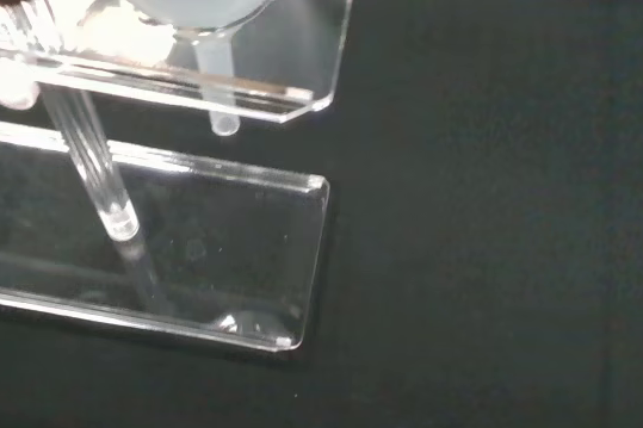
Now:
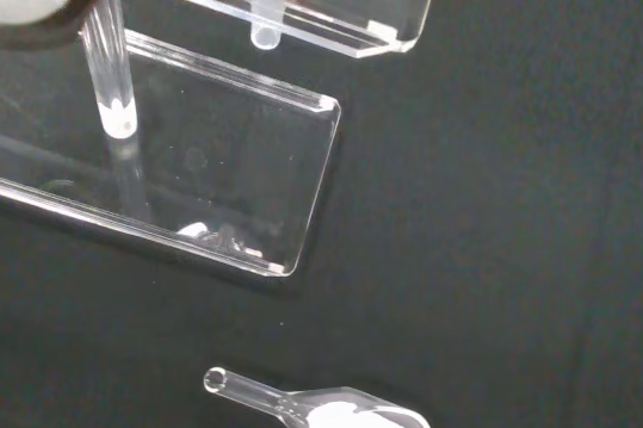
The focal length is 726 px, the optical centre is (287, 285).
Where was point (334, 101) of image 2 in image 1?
[322, 179]
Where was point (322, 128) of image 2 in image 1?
[314, 205]
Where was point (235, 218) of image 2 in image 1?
[239, 300]
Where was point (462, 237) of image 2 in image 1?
[464, 290]
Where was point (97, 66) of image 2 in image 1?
[88, 175]
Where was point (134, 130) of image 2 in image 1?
[136, 231]
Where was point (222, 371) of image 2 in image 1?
out of view
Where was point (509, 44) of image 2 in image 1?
[485, 103]
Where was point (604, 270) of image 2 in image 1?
[615, 303]
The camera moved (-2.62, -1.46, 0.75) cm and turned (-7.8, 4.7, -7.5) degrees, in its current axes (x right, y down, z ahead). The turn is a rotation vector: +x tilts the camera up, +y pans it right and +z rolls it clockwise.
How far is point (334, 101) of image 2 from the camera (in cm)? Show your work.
Same point in image 1: (322, 179)
Lens distortion: small
Corrected for the turn = (322, 179) rotated by (7.8, -4.7, 7.5) degrees = (283, 78)
Parallax in x = 283 − 334 = -51 px
Pixels from centre = 283 − 287 = -4 px
Depth = (focal length × move right − pixels from centre × move ahead) / parallax = (726 × (-2.62) − (-4) × 0.75) / (-51) = (-1902.12 − (-3)) / (-51) = -1899.12 / (-51) = 37.2 cm
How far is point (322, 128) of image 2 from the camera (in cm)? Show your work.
Same point in image 1: (314, 205)
Lens distortion: small
Corrected for the turn = (314, 205) rotated by (7.8, -4.7, 7.5) degrees = (271, 103)
Parallax in x = 271 − 322 = -51 px
Pixels from centre = 271 − 287 = -16 px
Depth = (focal length × move right − pixels from centre × move ahead) / parallax = (726 × (-2.62) − (-16) × 0.75) / (-51) = (-1902.12 − (-12)) / (-51) = -1890.12 / (-51) = 37.1 cm
